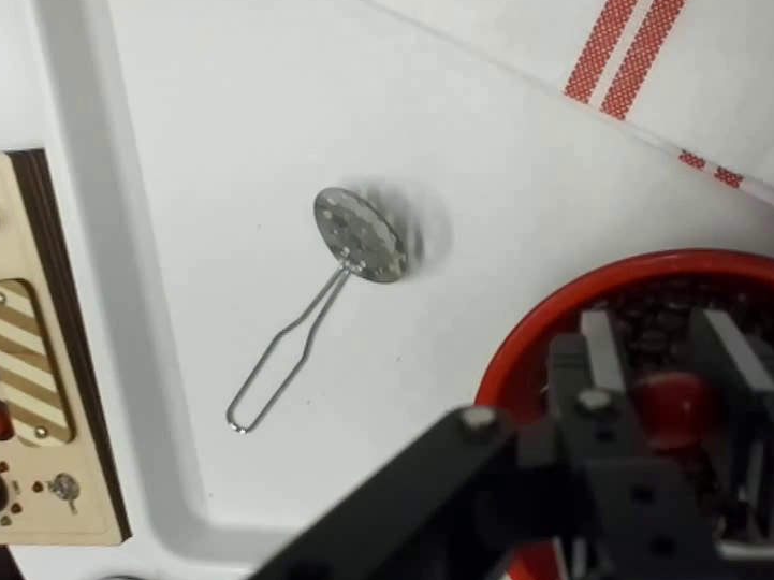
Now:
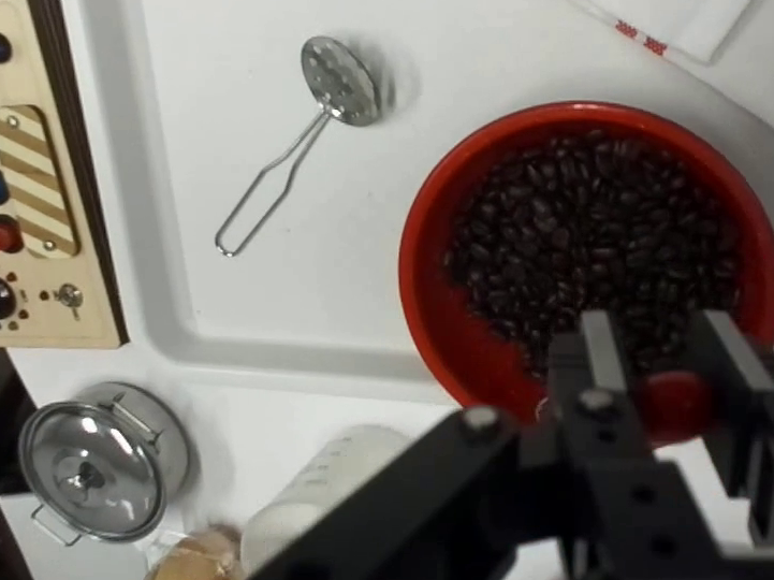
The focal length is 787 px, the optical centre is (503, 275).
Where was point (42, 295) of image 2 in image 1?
[35, 487]
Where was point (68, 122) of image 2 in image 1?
[59, 295]
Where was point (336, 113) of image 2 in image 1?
[356, 269]
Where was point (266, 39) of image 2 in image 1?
[276, 191]
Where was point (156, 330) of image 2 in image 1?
[161, 519]
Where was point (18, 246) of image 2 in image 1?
[9, 433]
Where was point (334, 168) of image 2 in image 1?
[357, 330]
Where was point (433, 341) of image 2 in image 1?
hidden
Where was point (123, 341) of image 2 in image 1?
[125, 536]
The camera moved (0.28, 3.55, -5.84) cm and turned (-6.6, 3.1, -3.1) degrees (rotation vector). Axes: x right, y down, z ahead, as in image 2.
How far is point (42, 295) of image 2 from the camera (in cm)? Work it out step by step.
Match in image 1: (35, 487)
Lens distortion: small
Without the rotation = (35, 487) rotated by (6.6, -3.1, 3.1) degrees = (-22, 371)
Shift in y = 371 - 295 = 76 px
Pixels from centre = 371 - 275 = 96 px
Depth = (focal length * move down - pixels from centre * move ahead) / shift = (787 * 3.55 - 96 * (-5.84)) / 76 = (2793.85 - (-560.64)) / 76 = 3354.49 / 76 = 44.1 cm
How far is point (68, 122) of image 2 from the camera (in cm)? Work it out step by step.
Match in image 1: (59, 295)
Lens distortion: small
Without the rotation = (59, 295) rotated by (6.6, -3.1, 3.1) degrees = (0, 177)
Shift in x = 0 - 68 = -68 px
Pixels from centre = 0 - 503 = -503 px
Depth = (focal length * move right - pixels from centre * move ahead) / shift = (787 * 0.28 - (-503) * (-5.84)) / (-68) = (220.36 - 2937.52) / (-68) = -2717.16 / (-68) = 40.0 cm
